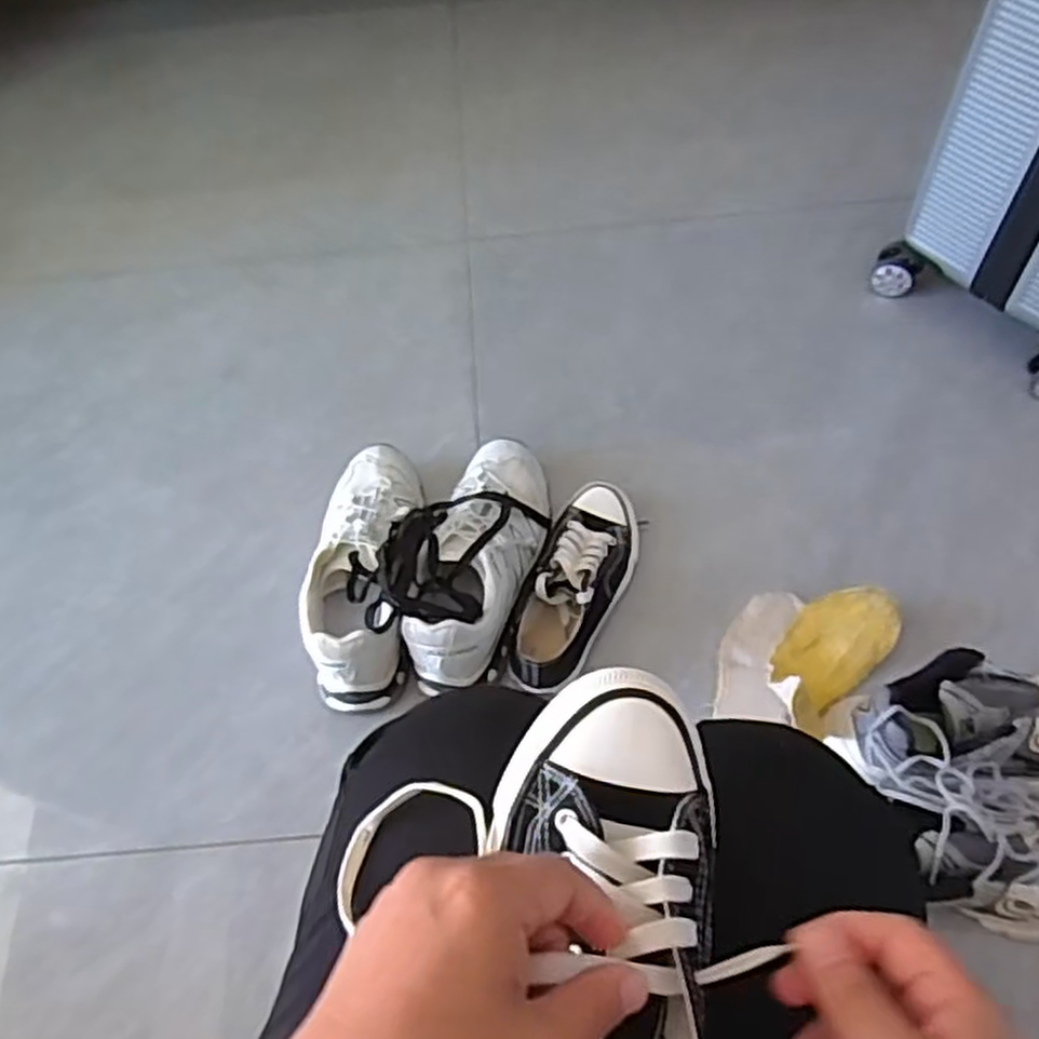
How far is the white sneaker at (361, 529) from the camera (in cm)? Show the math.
Edge pixels: (372, 445), (344, 712)
Real span across the line of sight ≈ 26.7 cm
Apparent span = sqrt((372 - 344)^2 + (712 - 445)^2) = 268 px
Focal length ≈ 860 px
Depth = focal length * real span / apparent span = 860 * 26.7 / 268 = 85.7 cm
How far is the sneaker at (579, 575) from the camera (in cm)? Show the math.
Edge pixels: (618, 488), (524, 691)
Real span across the line of sight ≈ 22.7 cm
Apparent span = sqrt((618 - 524)^2 + (691 - 488)^2) = 224 px
Depth = focal length * real span / apparent span = 860 * 22.7 / 224 = 87.2 cm
